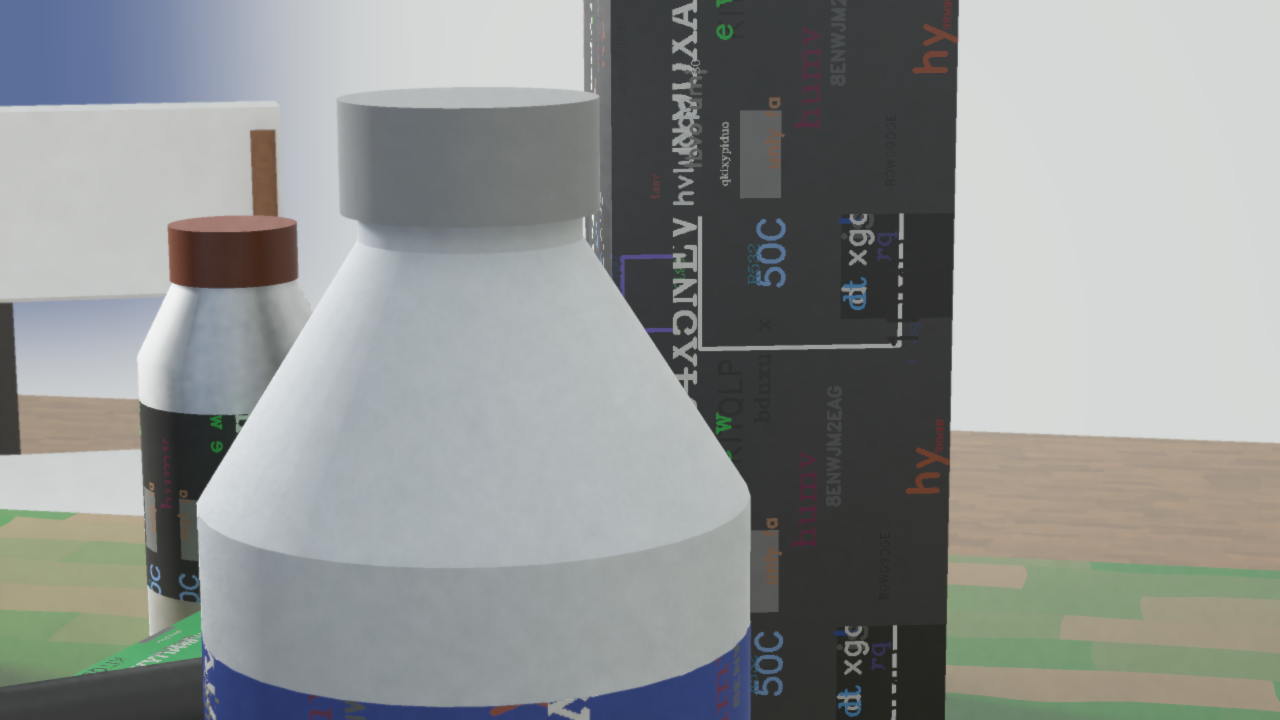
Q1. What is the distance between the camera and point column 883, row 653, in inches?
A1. 17.6 inches.

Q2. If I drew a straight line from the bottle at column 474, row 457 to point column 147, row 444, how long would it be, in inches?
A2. 12.7 inches.

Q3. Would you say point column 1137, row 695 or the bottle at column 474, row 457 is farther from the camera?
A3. Point column 1137, row 695.

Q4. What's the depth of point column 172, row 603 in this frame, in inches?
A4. 22.4 inches.

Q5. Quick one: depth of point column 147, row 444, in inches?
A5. 22.4 inches.

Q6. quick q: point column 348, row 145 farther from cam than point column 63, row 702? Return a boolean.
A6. False

